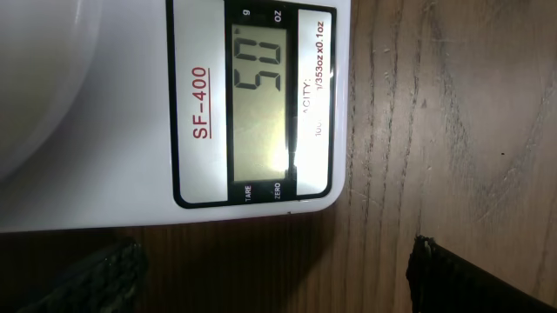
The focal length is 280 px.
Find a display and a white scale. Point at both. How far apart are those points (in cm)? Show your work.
Display: pixel (258, 42), depth: about 9.3 cm
White scale: pixel (197, 138), depth: about 9.1 cm
Offset across the image: about 3.7 cm
Depth offset = 9.3 - 9.1 = 0.2 cm
Straight-line distance = sqrt(offset across the image^2 + depth offset^2) = sqrt(3.7^2 + 0.2^2) = 3.7 cm
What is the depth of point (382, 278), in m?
0.13
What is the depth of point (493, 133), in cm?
13.4
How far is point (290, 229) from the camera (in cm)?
12.3
